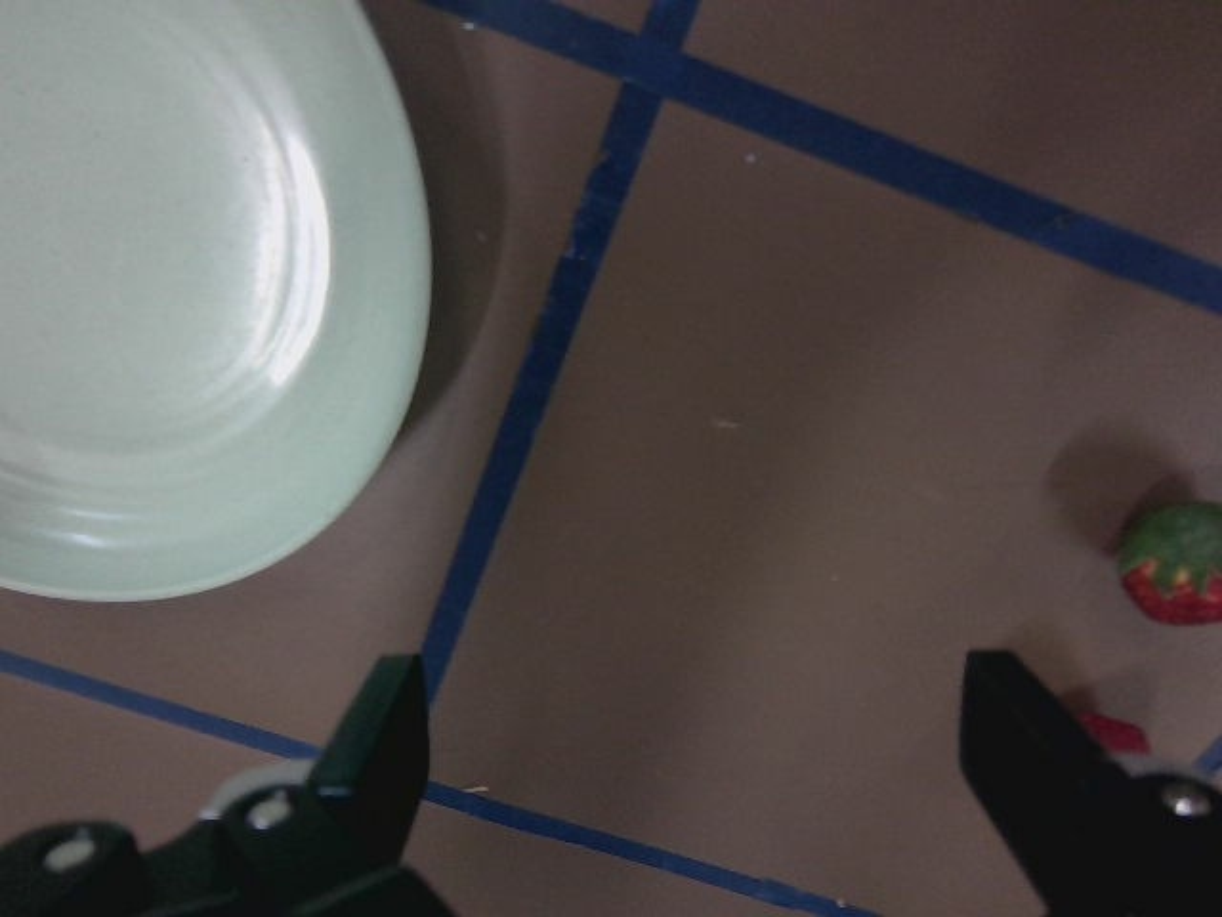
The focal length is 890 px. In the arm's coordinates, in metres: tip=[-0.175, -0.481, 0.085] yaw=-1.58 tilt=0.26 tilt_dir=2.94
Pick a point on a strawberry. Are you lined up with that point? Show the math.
Strawberry: pixel (1173, 545)
Spot straight below the gripper: (691, 459)
Gap right in the picture ≈ 0.119 m
Gap up in the picture ≈ -0.016 m
Picture right, in the arm's axes = (cos(yaw), sin(yaw)) = (cos(-1.58), sin(-1.58)) = (-0.009, -1.000)
Picture up, in the arm's axes = (-sin(yaw), cos(yaw)) = (1.000, -0.009)
Move = gap right × picture right + gap up × picture up = 0.119 × (-0.009, -1.000) + (-0.016) × (1.000, -0.009) = (-0.017, -0.119) m
Goal = tip + move = (-0.175, -0.481) + (-0.017, -0.119) = (-0.192, -0.600) m
Length of the move = √((-0.017)² + (-0.119)²) = 0.120 m
Lined up (within 0.02 m)? 0.120 ≥ 0.02, so no
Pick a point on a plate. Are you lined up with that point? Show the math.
Plate: pixel (214, 230)
Spot straight below the gripper: (691, 459)
Gap right in the picture ≈ -0.112 m
Gap up in the picture ≈ 0.063 m
Picture right, in the arm's axes = (cos(yaw), sin(yaw)) = (cos(-1.58), sin(-1.58)) = (-0.009, -1.000)
Picture up, in the arm's axes = (-sin(yaw), cos(yaw)) = (1.000, -0.009)
Move = gap right × picture right + gap up × picture up = -0.112 × (-0.009, -1.000) + 0.063 × (1.000, -0.009) = (0.064, 0.111) m
Goal = tip + move = (-0.175, -0.481) + (0.064, 0.111) = (-0.111, -0.370) m
Length of the move = √(0.064² + 0.111²) = 0.128 m
Lined up (within 0.02 m)? 0.128 ≥ 0.02, so no
